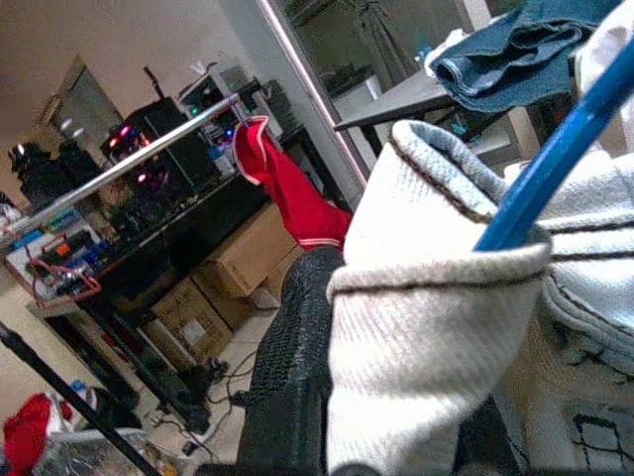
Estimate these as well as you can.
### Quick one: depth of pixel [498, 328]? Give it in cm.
7.6 centimetres

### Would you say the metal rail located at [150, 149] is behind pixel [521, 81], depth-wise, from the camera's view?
yes

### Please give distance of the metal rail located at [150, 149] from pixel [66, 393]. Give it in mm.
567 millimetres

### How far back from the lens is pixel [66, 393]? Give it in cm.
88.2 centimetres

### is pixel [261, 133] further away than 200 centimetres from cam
no

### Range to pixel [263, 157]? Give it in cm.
86.9 centimetres

